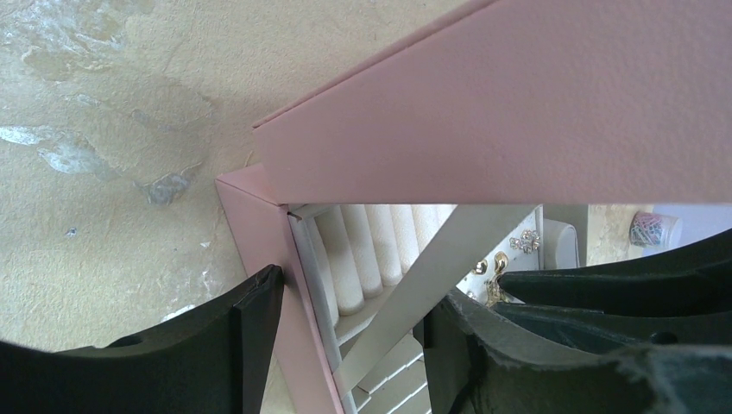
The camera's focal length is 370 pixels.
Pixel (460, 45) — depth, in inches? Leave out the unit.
2.4

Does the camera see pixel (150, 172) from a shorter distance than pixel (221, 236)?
yes

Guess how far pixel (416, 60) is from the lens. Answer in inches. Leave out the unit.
2.7

